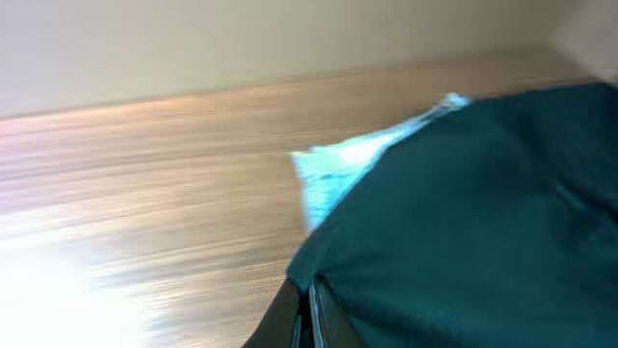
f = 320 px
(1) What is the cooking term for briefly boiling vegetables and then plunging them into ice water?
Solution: Blanching
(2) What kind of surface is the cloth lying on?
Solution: It is lying on a brown surface that looks like wood grain.
(3) How far is the spot seen at x=366, y=158 from where the picture was taken? (Unit: centimetres) Digits only.
Solution: 33.3
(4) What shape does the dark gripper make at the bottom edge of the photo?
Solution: It narrows upward to a point, like a pair of slim tongs.
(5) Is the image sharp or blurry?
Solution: Mostly blurry
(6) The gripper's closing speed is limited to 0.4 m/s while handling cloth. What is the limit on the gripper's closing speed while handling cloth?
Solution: The closing speed is limited to 0.4 m/s.
(7) Along the viewing direction, how far away is the surface at x=369, y=332? (Unit: centimetres) Digits only.
Solution: 23.6
